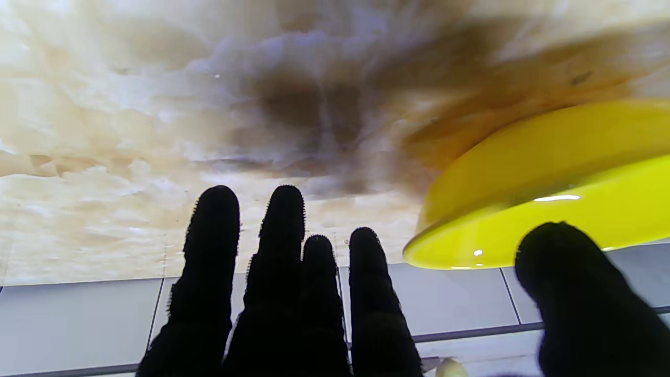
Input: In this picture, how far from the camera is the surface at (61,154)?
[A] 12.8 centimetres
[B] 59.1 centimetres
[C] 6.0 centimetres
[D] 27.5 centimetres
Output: A
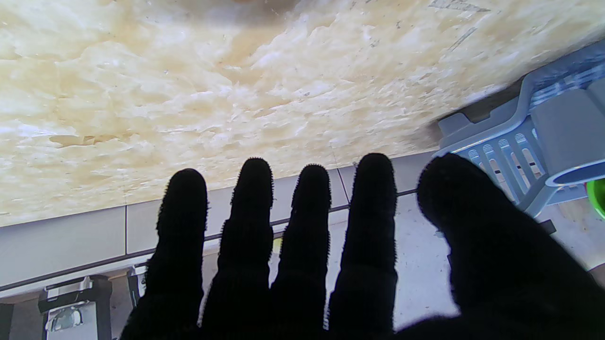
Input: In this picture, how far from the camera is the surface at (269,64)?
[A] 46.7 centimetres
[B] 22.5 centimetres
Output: B
